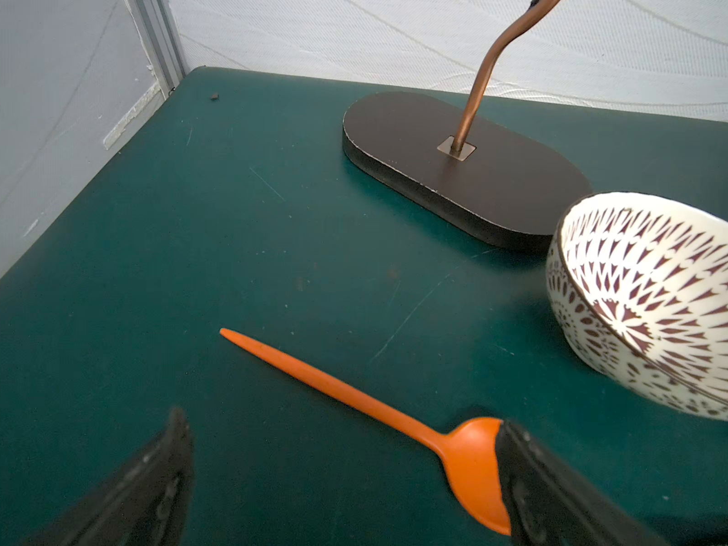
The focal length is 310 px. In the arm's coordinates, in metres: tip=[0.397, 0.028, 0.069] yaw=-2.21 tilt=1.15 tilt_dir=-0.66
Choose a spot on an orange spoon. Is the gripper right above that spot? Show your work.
Orange spoon: at (363, 401)
Where the gripper would land: (342, 466)
Offset right in the image ≈ 0.010 m
Offset up in the image ≈ 0.026 m
Image right, in the arm's axes = (cos(yaw), sin(yaw)) = (cos(-2.21), sin(-2.21)) = (-0.597, -0.803)
Image up, in the arm's axes = (-sin(yaw), cos(yaw)) = (0.803, -0.597)
Move = offset right × image right + offset up × image up = 0.010 × (-0.597, -0.803) + 0.026 × (0.803, -0.597) = (0.015, -0.024) m
Target = tip + move = (0.397, 0.028) + (0.015, -0.024) = (0.412, 0.004) m
Length of the move = √(0.015² + (-0.024)²) = 0.028 m
Lined up (within 0.02 m)? 0.028 ≥ 0.02, so no
